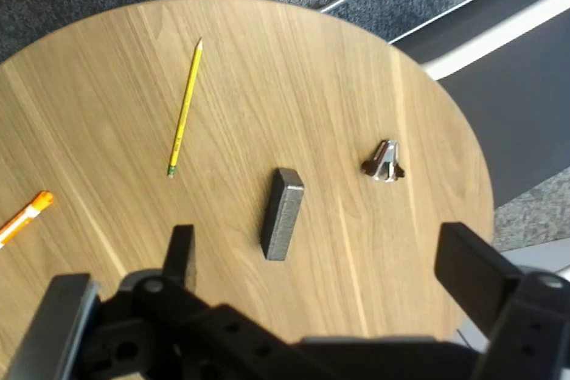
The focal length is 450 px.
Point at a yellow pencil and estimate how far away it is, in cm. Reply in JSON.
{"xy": [199, 48], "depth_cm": 53.3}
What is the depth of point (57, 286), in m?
0.110
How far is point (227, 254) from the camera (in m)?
0.691
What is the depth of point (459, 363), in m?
0.089
